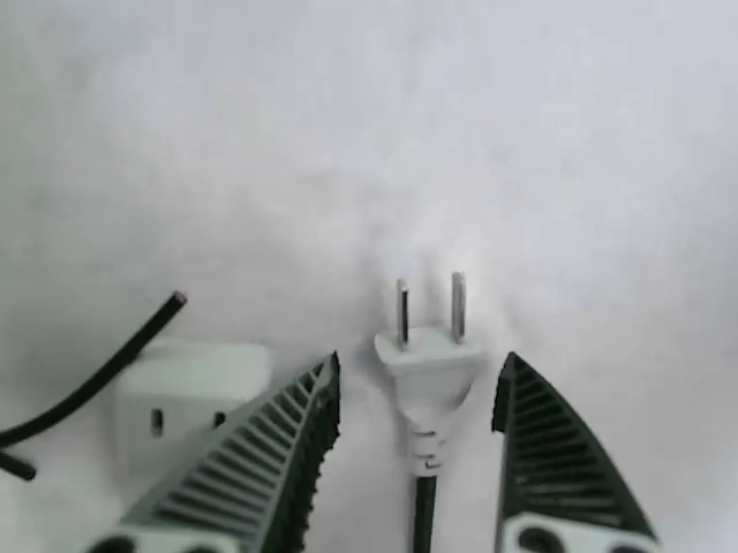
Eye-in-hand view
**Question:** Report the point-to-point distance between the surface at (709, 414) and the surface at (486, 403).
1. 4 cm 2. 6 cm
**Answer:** 2

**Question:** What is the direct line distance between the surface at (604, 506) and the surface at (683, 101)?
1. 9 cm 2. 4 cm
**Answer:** 1

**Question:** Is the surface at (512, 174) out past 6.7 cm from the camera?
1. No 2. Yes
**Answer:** 2

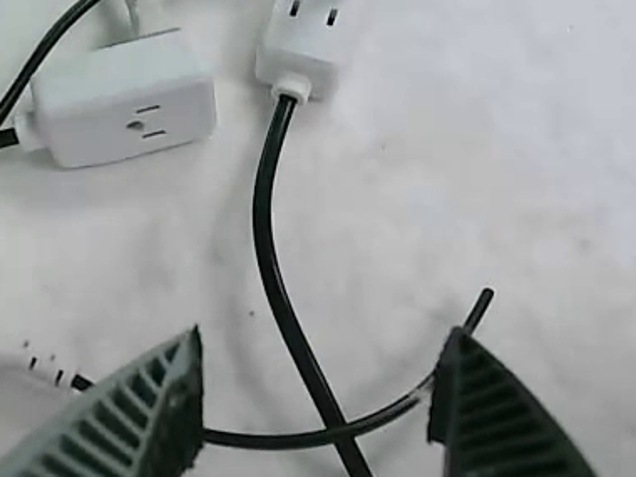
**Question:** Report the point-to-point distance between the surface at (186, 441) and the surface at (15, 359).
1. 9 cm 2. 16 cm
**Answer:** 1

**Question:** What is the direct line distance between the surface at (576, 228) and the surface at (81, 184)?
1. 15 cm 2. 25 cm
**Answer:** 1

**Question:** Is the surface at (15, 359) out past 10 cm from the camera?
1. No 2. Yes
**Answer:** 2

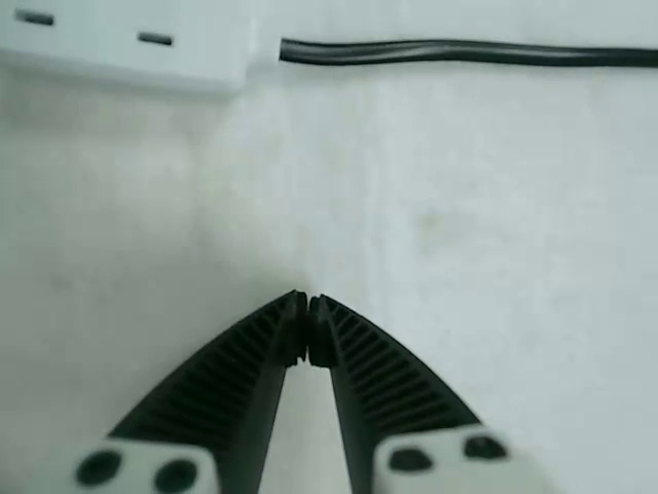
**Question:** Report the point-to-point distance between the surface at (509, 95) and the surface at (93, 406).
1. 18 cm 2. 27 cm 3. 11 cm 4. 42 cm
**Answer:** 1

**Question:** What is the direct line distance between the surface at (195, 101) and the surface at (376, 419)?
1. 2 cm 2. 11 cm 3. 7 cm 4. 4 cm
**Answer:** 2

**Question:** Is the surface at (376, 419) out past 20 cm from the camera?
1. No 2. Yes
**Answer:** 1

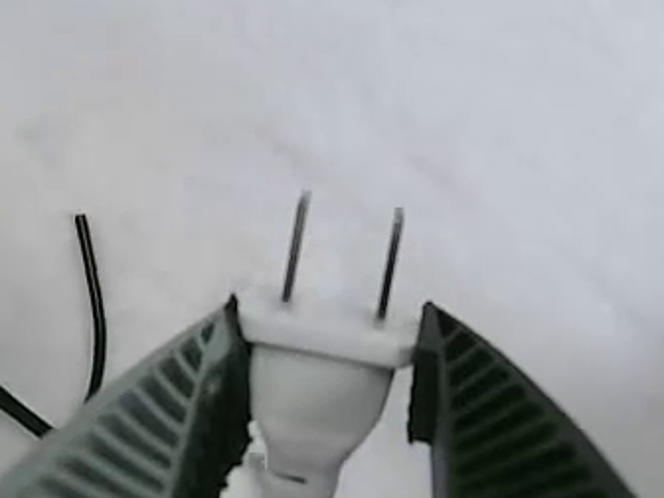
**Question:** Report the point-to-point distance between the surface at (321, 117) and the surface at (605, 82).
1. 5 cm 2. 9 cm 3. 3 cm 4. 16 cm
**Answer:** 2

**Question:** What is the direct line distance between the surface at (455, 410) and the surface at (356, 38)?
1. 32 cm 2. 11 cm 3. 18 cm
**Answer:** 3

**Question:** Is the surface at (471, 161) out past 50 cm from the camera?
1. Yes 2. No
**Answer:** 2

